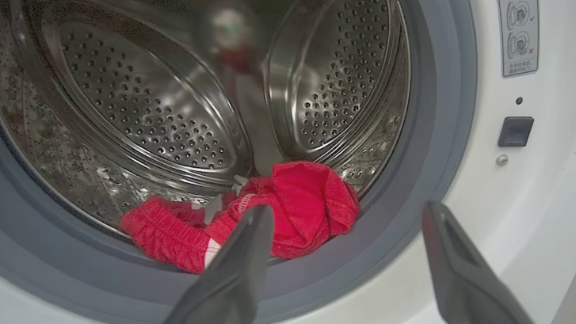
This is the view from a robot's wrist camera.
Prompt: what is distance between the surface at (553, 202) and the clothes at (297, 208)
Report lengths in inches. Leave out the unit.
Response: 7.9

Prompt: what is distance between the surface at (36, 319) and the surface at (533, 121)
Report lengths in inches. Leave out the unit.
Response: 14.5

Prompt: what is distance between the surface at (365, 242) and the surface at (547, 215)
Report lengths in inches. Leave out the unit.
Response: 5.3

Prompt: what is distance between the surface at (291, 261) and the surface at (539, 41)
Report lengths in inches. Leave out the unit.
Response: 9.3

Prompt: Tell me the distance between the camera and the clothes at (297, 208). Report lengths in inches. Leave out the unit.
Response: 13.1

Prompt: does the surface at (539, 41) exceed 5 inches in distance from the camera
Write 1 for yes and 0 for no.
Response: 1

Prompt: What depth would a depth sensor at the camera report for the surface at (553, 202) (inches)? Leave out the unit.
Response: 9.8

